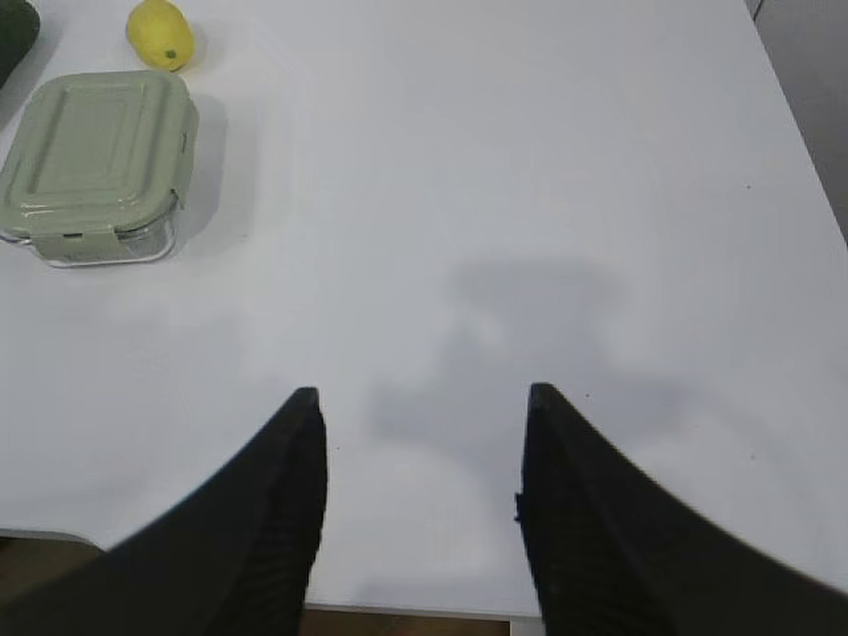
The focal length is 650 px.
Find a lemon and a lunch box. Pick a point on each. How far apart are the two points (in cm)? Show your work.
Lemon: at (160, 32), depth ~ 50.4 cm
Lunch box: at (97, 164), depth ~ 37.3 cm
Offset across the image ~ 12.9 cm
Depth offset = 50.4 - 37.3 = 13.1 cm
Total distance = sqrt(offset across the image**2 + depth offset**2) = sqrt(12.9**2 + 13.1**2) = 18.4 cm
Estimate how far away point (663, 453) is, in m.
0.350
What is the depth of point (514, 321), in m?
0.397
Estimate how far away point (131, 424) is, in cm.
35.4
